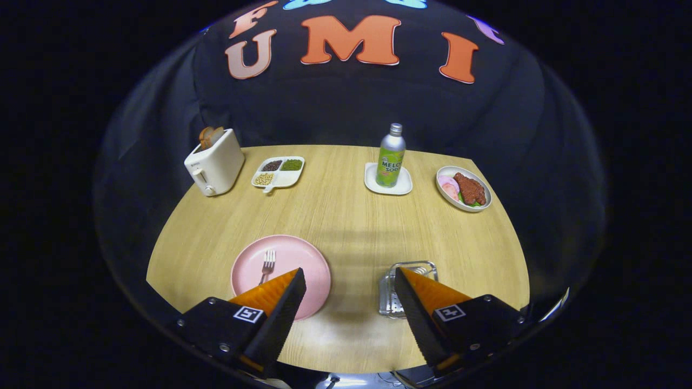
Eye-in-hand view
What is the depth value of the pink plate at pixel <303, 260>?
about 32.4 cm
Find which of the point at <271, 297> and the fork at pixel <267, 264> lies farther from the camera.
the fork at pixel <267, 264>
